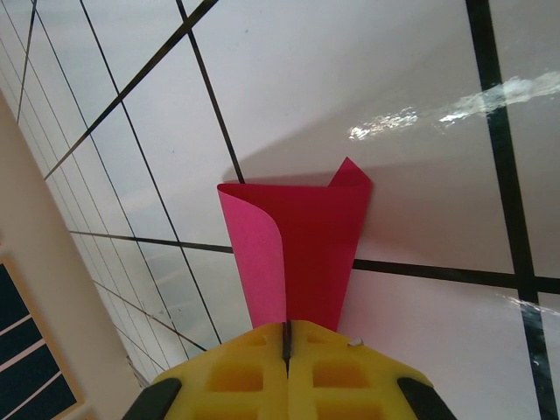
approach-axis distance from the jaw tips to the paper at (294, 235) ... 0.026 meters.
